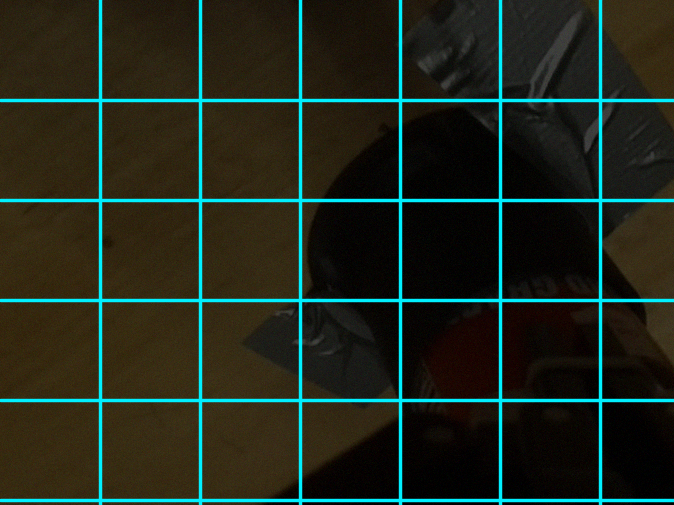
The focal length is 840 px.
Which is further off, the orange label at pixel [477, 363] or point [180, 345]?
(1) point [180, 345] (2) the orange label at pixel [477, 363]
(1) point [180, 345]
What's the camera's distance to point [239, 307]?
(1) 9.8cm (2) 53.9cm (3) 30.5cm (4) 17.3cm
(3) 30.5cm
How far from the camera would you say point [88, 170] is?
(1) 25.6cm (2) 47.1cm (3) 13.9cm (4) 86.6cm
(1) 25.6cm
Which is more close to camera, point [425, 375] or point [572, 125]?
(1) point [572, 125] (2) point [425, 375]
(2) point [425, 375]
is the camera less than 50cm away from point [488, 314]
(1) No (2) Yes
(2) Yes
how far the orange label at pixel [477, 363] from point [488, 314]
1.5cm.
